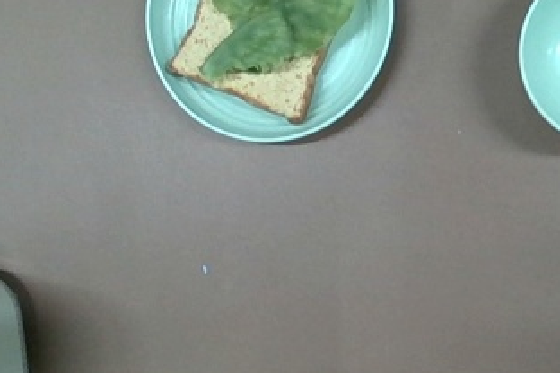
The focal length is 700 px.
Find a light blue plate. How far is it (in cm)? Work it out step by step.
Location: (358, 54)
Endpoints: (146, 14), (393, 14)
Apparent size = 393 - 146 = 247 px
Real size ≈ 19.9 cm
Distance from the camera = focal length × real size / apparent size = 700 × 19.9 / 247 = 56.4 cm
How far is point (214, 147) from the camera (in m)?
0.578
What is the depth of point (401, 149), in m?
0.556
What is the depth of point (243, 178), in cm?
57.6
